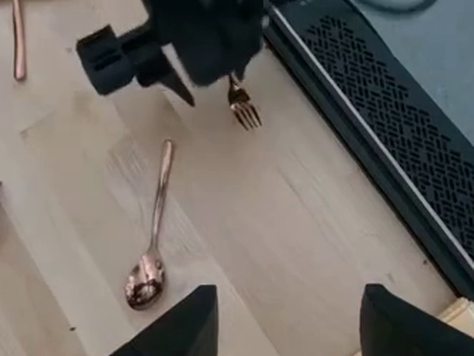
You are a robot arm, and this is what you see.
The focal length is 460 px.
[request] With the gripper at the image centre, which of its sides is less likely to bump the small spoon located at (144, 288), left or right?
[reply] right
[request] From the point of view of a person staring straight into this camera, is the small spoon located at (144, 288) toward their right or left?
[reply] right
